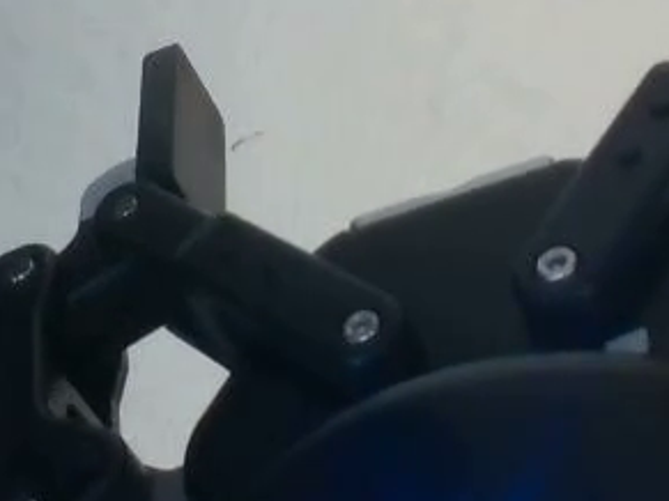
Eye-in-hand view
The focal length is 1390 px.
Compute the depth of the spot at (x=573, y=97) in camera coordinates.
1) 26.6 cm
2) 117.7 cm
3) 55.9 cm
3
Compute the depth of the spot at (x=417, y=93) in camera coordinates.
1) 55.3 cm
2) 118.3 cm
1
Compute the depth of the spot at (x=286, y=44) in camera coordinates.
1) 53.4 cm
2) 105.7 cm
1
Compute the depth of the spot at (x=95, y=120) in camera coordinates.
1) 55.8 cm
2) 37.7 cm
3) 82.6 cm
1
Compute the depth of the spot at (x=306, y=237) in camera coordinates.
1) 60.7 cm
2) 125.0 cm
1
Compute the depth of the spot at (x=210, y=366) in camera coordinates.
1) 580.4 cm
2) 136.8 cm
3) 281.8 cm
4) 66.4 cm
4
